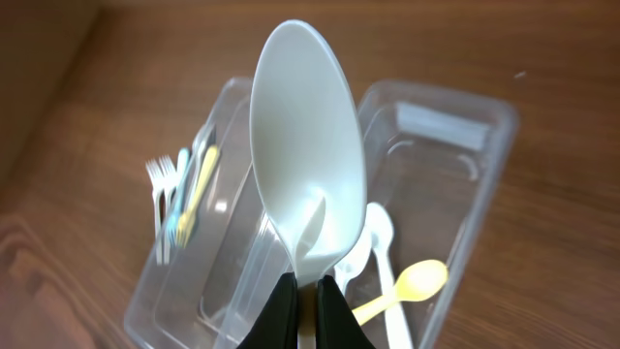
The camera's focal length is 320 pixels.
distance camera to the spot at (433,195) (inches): 13.6
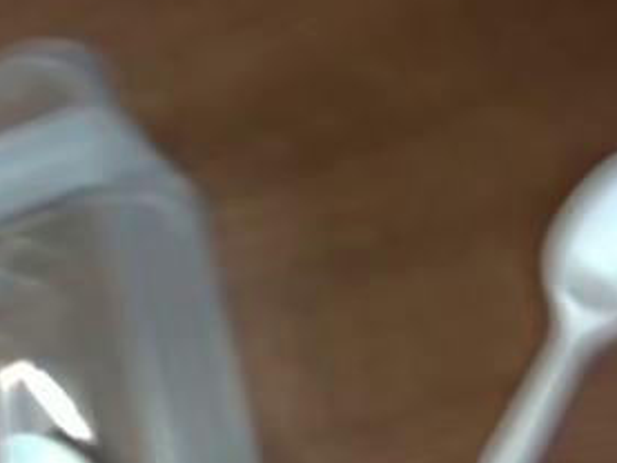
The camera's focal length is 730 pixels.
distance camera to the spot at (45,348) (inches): 11.8
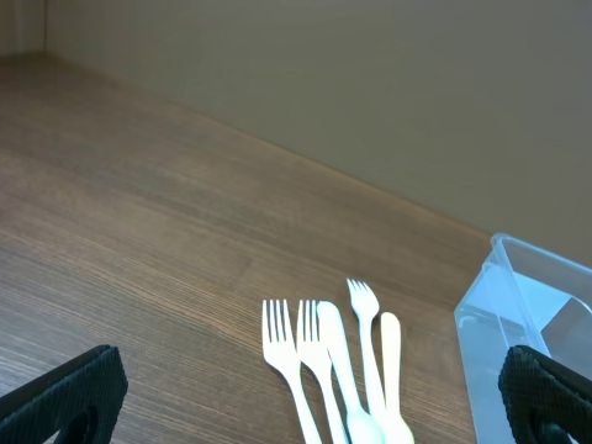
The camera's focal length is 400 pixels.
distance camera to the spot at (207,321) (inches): 12.4
